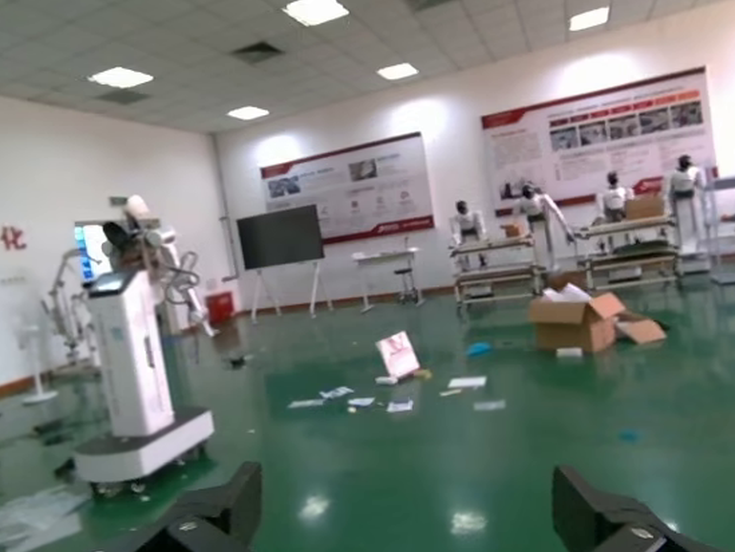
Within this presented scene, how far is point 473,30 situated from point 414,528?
6007 millimetres

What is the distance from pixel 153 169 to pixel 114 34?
3.316 metres

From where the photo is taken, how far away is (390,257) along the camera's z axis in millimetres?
7852

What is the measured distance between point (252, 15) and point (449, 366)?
391.1 centimetres

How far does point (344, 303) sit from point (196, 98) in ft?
12.495

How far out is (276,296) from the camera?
8.918 m

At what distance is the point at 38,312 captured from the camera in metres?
6.357

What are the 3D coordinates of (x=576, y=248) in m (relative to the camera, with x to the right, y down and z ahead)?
(2.709, -0.357, 6.737)

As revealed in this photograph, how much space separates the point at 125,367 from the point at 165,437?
0.437 meters

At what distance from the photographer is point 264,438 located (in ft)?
10.879

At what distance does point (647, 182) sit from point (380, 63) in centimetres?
401.9

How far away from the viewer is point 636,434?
2554 millimetres

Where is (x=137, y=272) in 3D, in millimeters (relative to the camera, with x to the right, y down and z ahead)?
(-1296, -20, 2970)

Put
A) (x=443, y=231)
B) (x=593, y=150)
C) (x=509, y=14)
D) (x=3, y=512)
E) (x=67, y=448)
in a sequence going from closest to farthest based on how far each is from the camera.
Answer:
1. (x=3, y=512)
2. (x=67, y=448)
3. (x=509, y=14)
4. (x=593, y=150)
5. (x=443, y=231)

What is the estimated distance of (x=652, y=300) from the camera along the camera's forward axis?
545.1cm

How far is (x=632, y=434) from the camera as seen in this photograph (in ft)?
8.404

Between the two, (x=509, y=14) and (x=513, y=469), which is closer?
(x=513, y=469)

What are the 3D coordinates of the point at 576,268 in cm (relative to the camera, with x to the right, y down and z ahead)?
(281.7, -10.1, 700.8)

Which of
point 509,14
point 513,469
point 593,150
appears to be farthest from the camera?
point 593,150

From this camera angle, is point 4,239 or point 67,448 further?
point 4,239

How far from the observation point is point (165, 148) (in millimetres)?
8577

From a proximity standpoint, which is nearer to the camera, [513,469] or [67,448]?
[513,469]

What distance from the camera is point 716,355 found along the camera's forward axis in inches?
136.69
